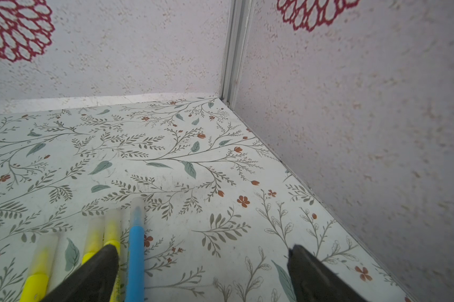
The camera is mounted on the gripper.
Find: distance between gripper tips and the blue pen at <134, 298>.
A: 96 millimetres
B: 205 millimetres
A: 96 millimetres

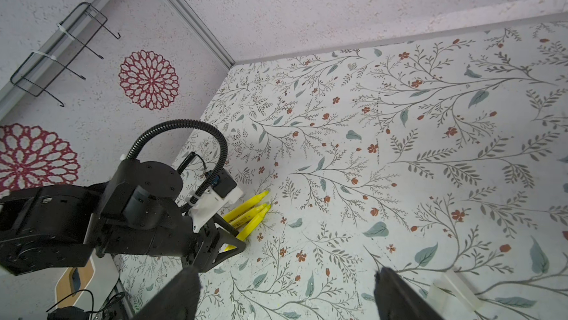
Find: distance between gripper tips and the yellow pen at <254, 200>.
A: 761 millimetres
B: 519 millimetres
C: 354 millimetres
C: 354 millimetres

